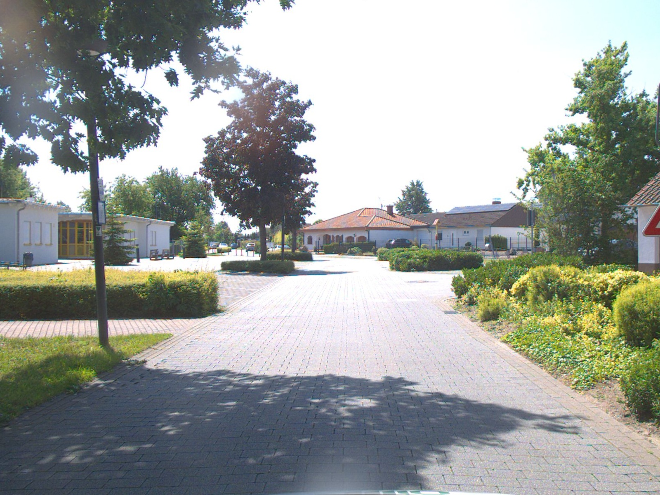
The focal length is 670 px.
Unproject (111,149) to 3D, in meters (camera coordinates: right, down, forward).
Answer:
(-2.66, -1.15, 8.27)

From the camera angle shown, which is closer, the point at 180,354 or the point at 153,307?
the point at 180,354

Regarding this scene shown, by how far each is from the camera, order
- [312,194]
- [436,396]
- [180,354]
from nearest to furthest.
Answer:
[436,396]
[180,354]
[312,194]

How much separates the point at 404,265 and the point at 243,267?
846 centimetres

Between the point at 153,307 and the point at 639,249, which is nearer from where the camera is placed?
the point at 153,307

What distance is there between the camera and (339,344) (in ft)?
32.7

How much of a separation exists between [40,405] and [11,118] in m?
3.35

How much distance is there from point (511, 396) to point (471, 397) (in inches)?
17.2

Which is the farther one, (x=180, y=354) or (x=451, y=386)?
(x=180, y=354)

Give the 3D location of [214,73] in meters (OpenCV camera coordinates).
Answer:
(-1.26, -1.81, 7.32)

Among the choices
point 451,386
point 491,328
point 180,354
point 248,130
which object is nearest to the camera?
point 451,386

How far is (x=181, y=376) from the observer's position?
8.03 meters

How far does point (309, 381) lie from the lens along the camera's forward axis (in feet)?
24.3

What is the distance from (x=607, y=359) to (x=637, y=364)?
6.20 ft

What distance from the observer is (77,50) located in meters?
7.77

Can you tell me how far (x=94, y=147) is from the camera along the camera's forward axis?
890cm

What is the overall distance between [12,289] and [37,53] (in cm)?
637

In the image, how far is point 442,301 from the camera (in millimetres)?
16295

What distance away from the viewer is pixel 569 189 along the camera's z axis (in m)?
27.1

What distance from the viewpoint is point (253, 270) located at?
114 ft

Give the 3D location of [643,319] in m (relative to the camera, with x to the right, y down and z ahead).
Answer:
(3.91, 0.86, 8.14)

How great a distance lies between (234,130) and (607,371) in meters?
30.0

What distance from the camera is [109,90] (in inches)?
358
